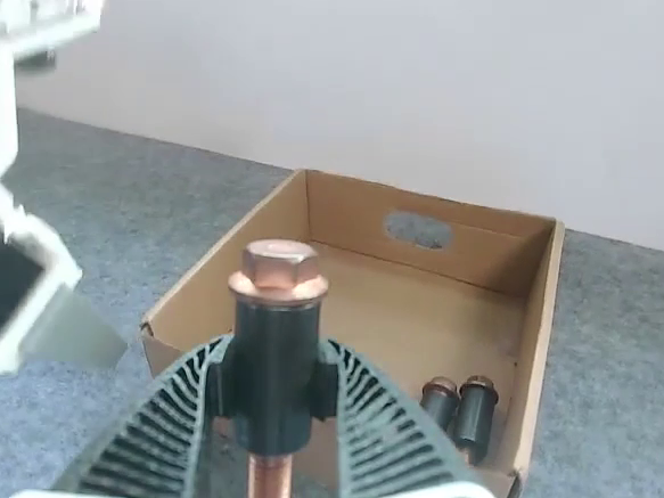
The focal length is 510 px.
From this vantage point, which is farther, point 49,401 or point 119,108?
point 119,108

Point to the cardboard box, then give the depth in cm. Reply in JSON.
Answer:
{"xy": [539, 321], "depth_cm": 26.9}

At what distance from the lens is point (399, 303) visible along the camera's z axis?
0.372 meters

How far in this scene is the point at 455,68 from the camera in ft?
1.310

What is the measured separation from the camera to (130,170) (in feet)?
1.810

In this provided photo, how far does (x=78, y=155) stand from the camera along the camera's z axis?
1.914 ft

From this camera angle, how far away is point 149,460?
0.084 m

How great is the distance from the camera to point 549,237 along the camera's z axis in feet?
1.093

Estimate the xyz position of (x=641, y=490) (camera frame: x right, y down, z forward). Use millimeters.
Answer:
(156, 122, 257)

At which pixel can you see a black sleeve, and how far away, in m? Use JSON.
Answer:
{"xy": [269, 360], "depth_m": 0.108}

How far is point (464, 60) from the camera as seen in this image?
1.292 feet

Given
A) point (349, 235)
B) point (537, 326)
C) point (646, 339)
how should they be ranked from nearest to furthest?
1. point (537, 326)
2. point (646, 339)
3. point (349, 235)

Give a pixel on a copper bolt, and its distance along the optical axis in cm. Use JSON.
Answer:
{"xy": [279, 270], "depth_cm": 10.5}

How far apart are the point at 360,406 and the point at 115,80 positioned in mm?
556

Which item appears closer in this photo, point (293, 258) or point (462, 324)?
point (293, 258)

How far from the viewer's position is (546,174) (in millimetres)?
417

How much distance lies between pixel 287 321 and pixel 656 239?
1.343ft

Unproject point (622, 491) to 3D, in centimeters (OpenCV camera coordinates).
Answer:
(14.6, 12.2, 25.7)

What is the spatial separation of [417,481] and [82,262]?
15.67 inches

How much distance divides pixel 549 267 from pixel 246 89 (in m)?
0.327
